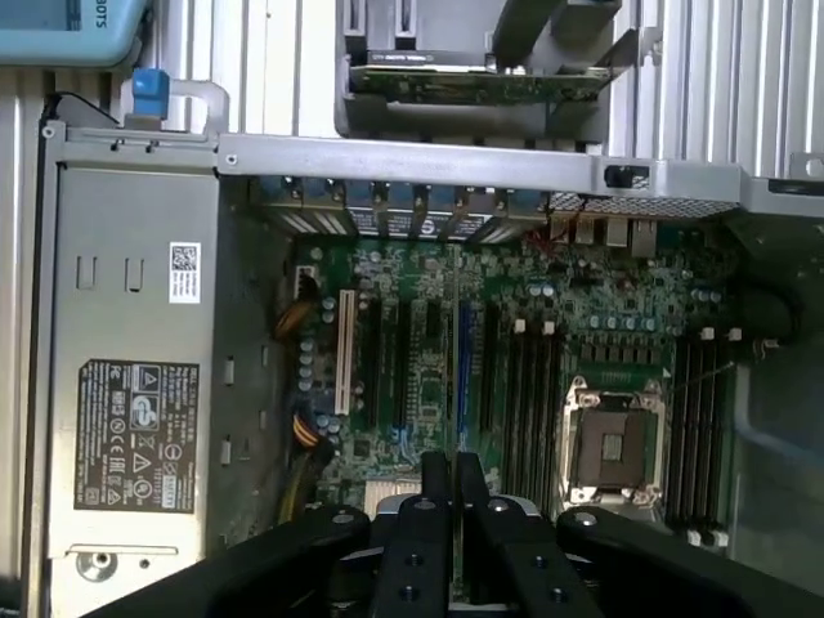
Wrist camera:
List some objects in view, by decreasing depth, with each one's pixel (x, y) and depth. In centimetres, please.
1. computer processor: [610, 447], 36.9 cm
2. green expansion card: [555, 365], 36.5 cm
3. light blue plastic device: [84, 34], 33.4 cm

